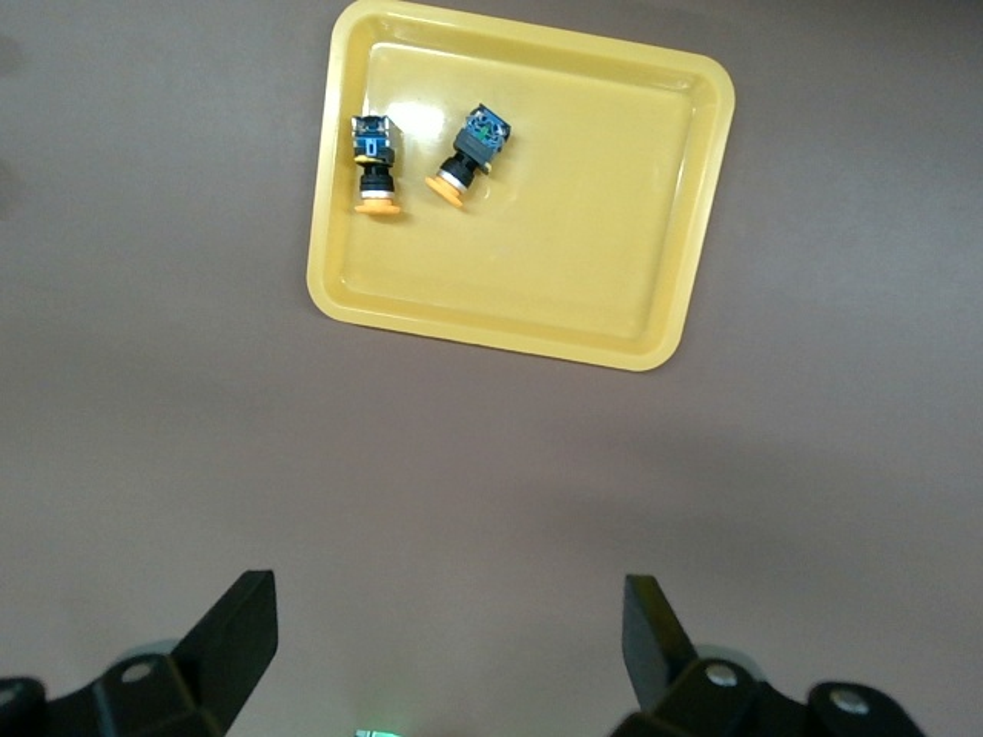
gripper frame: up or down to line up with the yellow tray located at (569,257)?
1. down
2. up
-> 2.
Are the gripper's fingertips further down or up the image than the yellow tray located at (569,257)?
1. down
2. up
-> 1.
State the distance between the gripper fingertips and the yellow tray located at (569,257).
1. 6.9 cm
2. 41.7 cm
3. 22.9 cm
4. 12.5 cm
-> 2.
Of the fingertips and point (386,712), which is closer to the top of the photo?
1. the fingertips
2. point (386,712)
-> 1.
